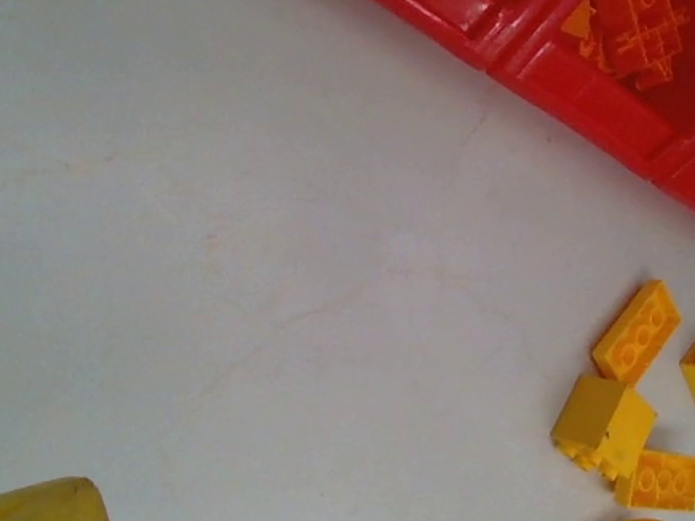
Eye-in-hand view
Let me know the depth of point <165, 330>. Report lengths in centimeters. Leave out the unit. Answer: 23.0
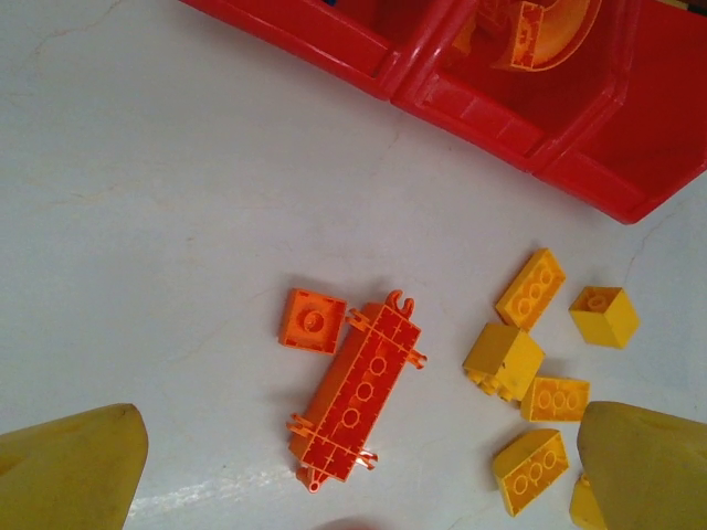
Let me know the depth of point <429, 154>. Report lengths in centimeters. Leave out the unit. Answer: 29.3
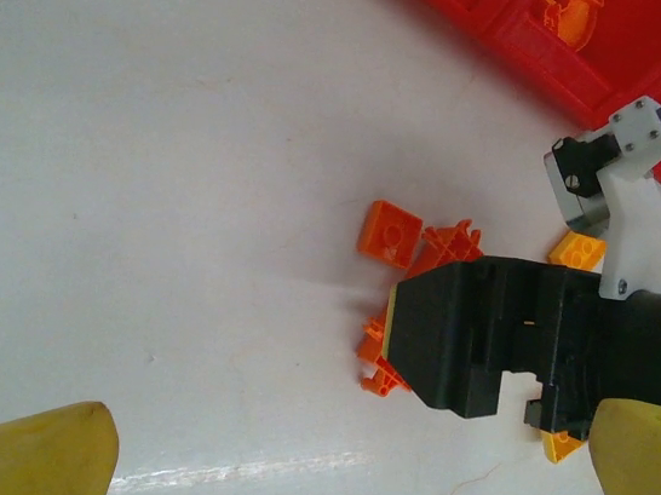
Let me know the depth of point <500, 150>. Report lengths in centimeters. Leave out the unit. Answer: 32.8
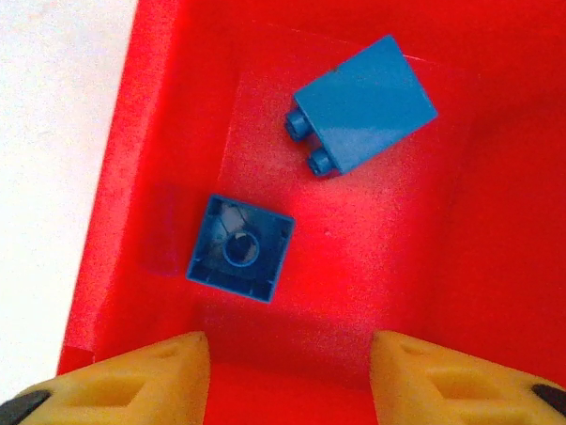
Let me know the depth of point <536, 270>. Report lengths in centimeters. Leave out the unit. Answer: 10.9
